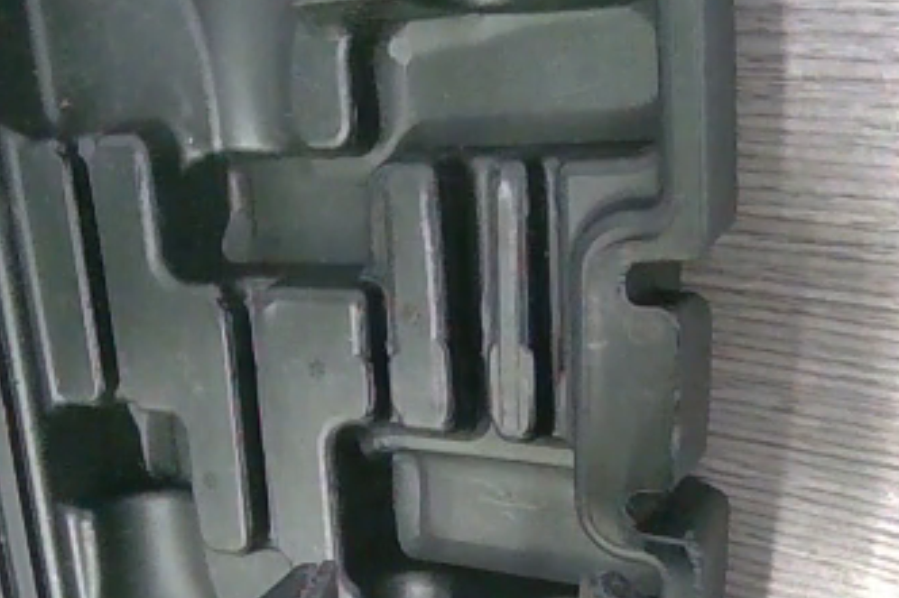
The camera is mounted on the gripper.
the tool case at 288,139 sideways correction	0.030 m left
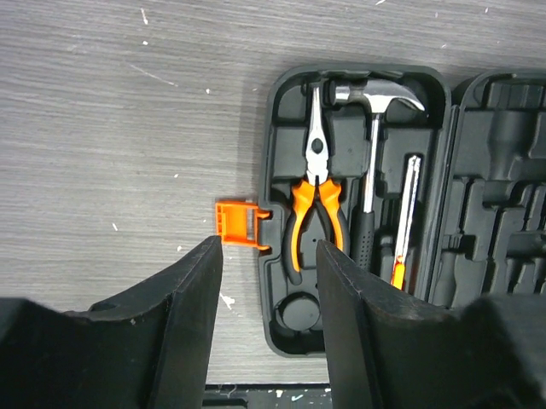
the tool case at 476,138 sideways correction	0.168 m right
